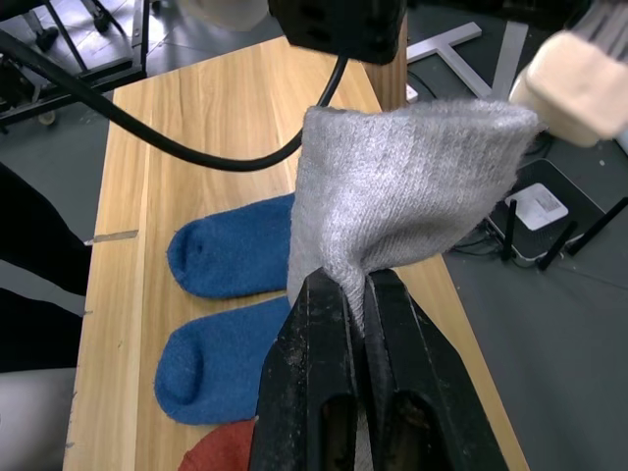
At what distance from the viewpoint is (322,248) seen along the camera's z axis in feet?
0.284

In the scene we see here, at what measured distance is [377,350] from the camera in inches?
2.71

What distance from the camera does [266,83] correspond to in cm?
40.2

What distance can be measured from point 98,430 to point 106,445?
0.042ft

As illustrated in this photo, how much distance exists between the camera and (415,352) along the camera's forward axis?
0.211 ft

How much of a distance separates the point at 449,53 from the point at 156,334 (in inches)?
55.02

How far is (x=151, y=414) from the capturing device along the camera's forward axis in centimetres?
26.0

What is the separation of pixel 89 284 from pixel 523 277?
888 mm

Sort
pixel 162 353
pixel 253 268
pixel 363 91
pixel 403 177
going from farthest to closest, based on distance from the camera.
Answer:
pixel 363 91 → pixel 253 268 → pixel 162 353 → pixel 403 177

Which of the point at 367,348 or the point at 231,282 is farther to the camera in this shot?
the point at 231,282

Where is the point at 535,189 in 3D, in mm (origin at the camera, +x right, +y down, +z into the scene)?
(546, -104, 942)

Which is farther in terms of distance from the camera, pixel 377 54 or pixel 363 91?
pixel 363 91

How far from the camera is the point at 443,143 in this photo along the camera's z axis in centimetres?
7.4

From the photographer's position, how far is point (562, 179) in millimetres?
942

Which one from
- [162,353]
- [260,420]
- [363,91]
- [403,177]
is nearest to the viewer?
[260,420]

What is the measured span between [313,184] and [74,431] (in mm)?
281

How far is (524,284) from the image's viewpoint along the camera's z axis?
88.5 cm

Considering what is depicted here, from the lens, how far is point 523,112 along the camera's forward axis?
0.236 ft

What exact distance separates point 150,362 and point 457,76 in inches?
53.79

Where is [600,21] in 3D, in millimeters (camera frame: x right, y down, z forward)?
(53, -39, 71)

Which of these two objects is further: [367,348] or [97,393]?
[97,393]

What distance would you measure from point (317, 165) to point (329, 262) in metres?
0.024

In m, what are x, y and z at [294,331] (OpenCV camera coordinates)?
(-0.004, 0.019, 0.072)
